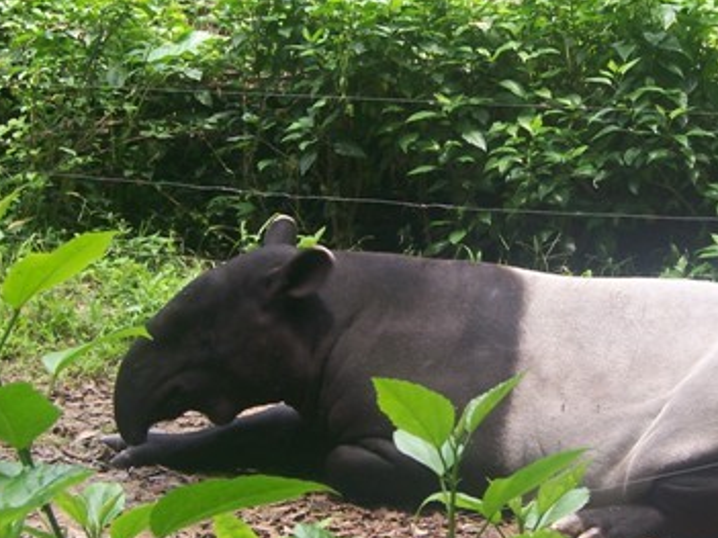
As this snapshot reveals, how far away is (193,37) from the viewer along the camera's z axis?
7110 mm

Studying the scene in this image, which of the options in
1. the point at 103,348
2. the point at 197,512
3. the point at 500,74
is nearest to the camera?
the point at 197,512

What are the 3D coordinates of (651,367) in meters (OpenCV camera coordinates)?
(0.83, 0.28, 4.54)

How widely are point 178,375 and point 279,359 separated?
0.31 meters

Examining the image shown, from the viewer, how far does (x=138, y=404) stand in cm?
487

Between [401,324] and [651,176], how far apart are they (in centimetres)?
213

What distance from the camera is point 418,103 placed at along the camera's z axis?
22.6 ft

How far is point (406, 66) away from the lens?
687cm

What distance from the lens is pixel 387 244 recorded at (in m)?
7.01

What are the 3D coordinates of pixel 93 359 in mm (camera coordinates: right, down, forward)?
(-959, 325, 5843)

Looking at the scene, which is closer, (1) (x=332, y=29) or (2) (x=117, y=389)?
(2) (x=117, y=389)

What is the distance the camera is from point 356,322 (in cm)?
490

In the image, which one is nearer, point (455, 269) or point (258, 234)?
point (455, 269)

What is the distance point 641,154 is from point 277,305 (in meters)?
2.26

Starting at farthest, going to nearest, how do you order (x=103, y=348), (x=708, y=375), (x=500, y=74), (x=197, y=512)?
(x=500, y=74) → (x=103, y=348) → (x=708, y=375) → (x=197, y=512)

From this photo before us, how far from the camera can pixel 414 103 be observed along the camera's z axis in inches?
272

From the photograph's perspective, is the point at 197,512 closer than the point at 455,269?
Yes

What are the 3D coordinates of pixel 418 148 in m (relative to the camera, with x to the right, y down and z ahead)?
(0.25, -0.51, 6.84)

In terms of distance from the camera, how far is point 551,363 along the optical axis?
465 centimetres

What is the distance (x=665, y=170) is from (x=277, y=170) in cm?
169

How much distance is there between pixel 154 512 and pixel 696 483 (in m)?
3.42

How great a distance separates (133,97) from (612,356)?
326 cm

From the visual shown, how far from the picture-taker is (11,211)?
23.4ft
